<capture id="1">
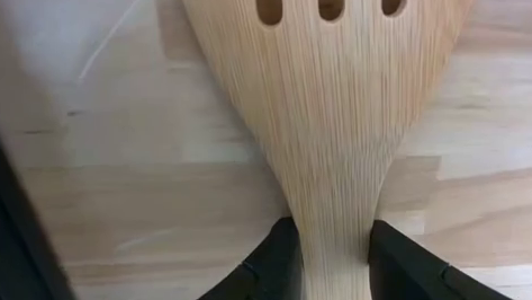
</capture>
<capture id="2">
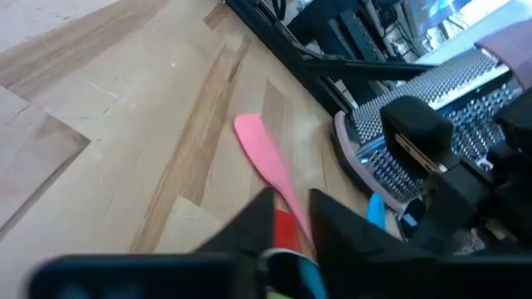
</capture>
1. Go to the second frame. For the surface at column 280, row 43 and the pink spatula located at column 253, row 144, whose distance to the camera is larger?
The surface at column 280, row 43.
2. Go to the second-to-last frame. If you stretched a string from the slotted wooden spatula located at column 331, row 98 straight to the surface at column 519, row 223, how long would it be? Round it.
About 0.06 meters, straight-line.
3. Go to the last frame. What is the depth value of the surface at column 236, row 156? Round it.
I'd say 0.18 meters.
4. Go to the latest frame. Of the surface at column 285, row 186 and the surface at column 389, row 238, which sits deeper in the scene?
the surface at column 285, row 186
